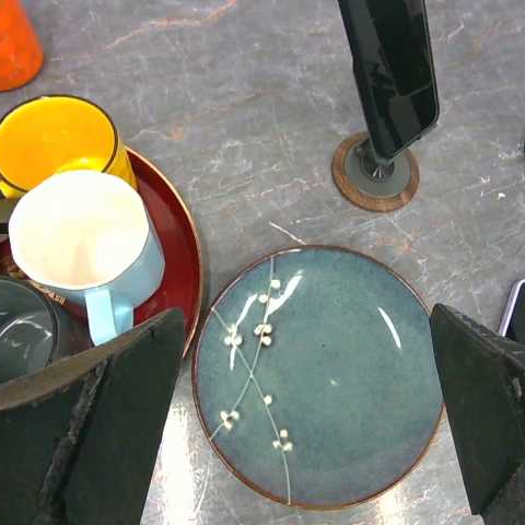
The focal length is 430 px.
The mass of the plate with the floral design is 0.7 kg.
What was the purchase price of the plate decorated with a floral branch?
The price of the plate cannot be determined from the photo.

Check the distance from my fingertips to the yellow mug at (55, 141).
309 mm away.

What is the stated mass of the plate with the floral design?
0.7 kg

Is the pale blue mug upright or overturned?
Upright

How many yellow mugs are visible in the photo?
One yellow mug

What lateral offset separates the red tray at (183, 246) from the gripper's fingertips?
Roughly 113 mm left for the red tray at (183, 246).

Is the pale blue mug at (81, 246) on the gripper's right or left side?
Left, no doubt.

